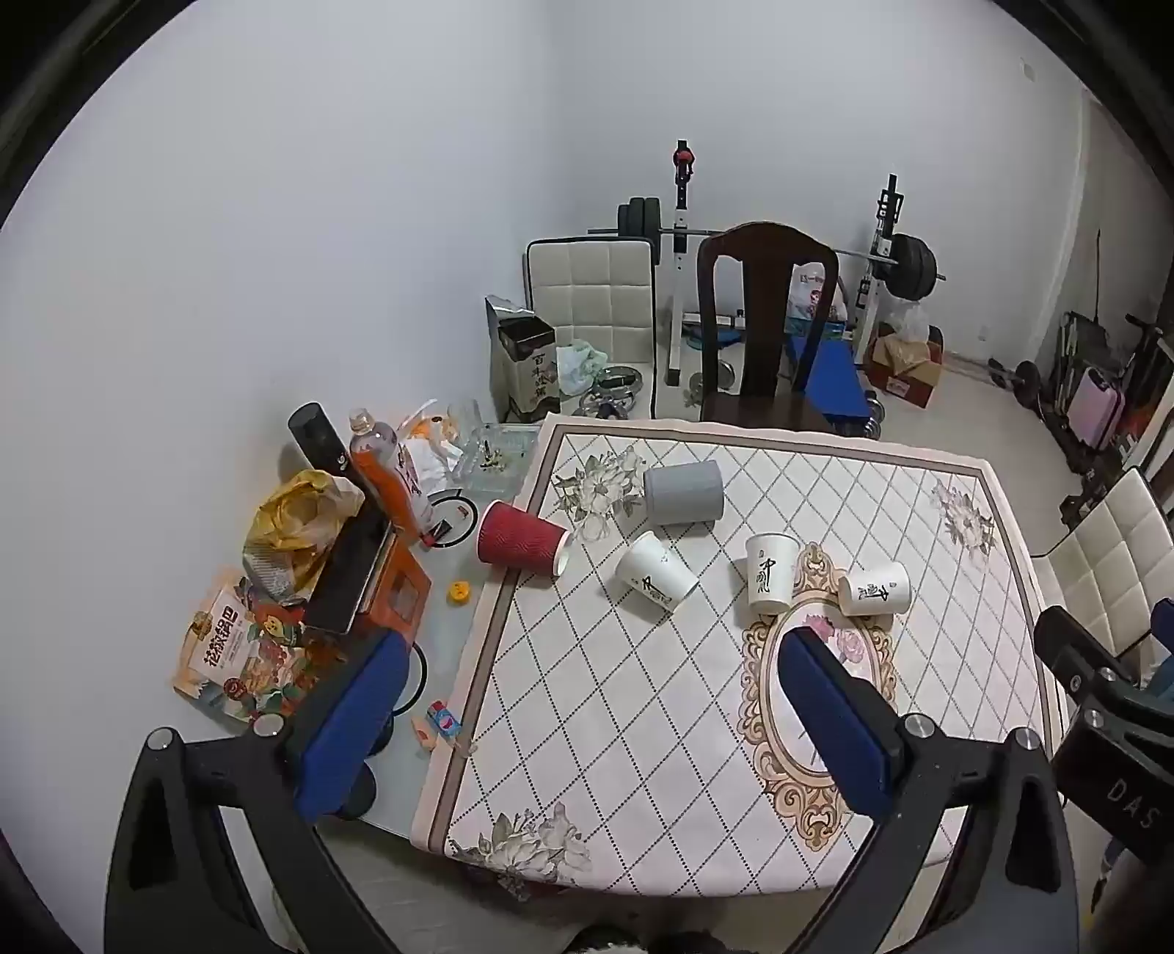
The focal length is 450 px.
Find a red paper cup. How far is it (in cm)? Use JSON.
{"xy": [515, 538], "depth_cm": 57.6}
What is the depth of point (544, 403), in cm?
126.1
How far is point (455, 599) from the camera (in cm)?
59.5
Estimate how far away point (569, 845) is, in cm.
38.0
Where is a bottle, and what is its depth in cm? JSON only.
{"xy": [381, 459], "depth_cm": 54.8}
